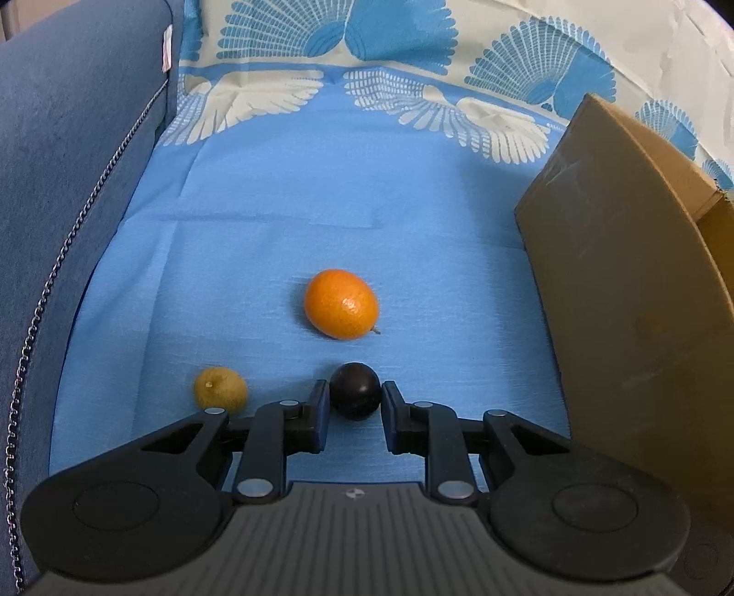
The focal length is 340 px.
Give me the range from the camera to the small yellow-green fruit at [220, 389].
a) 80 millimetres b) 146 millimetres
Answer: b
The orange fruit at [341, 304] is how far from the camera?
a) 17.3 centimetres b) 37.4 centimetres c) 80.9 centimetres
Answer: a
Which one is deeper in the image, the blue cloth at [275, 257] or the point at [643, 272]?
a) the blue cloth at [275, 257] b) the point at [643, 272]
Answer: a
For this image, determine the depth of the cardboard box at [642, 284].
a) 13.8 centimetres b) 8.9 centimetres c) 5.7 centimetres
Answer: a
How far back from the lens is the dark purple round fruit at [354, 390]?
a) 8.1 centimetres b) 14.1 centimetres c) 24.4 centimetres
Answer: b
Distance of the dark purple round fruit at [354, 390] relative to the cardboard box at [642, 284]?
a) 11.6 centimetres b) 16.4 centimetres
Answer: b
